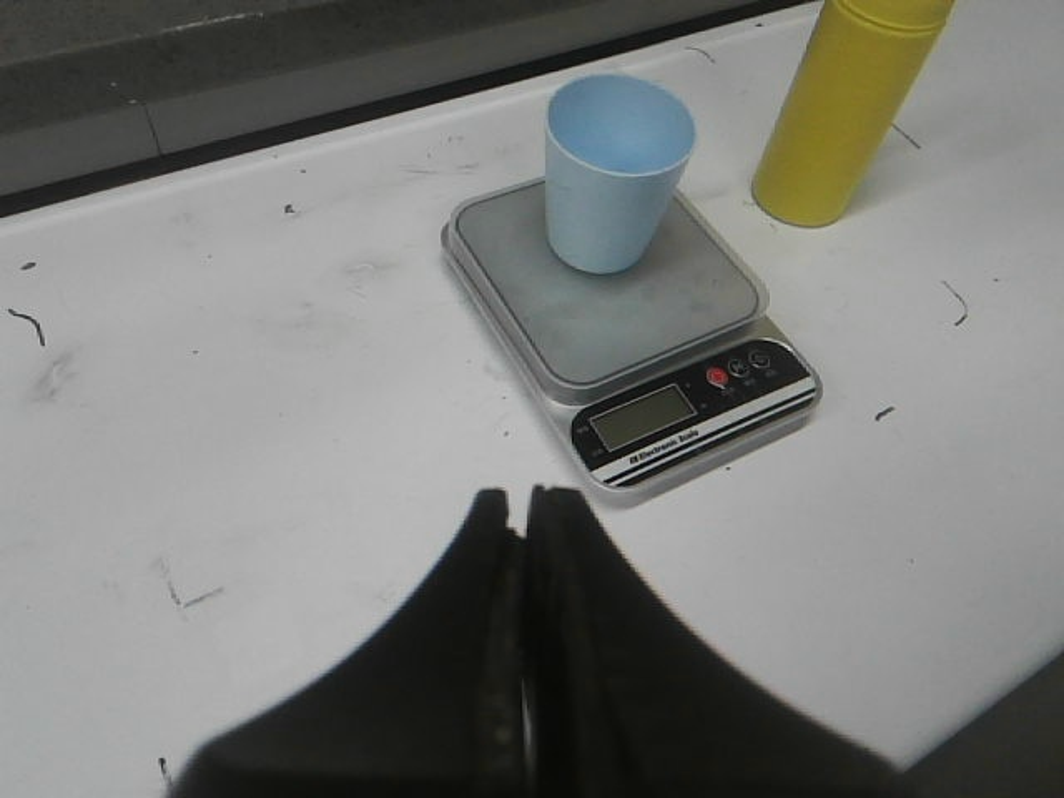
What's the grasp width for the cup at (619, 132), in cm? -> around 6.6 centimeters
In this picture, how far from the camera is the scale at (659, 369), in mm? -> around 431 millimeters
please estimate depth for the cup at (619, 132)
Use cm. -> around 43.9 centimeters
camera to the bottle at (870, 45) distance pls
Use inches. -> around 17.2 inches
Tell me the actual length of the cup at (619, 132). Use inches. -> around 3.9 inches
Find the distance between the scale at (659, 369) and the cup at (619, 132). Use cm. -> around 13.0 centimeters
